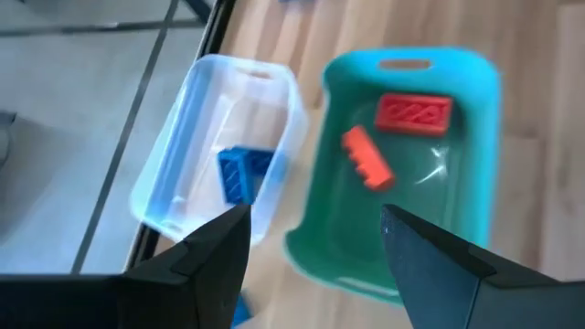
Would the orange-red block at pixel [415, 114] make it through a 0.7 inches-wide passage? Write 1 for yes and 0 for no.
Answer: 0
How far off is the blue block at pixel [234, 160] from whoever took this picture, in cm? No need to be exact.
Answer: 31 centimeters
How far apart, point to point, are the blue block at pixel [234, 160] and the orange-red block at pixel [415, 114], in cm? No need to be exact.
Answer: 19 centimeters
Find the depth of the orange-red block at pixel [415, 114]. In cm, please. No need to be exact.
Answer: 29 centimeters
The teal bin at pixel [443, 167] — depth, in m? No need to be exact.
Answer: 0.29 meters
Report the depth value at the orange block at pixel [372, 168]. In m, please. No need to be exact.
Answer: 0.28 meters
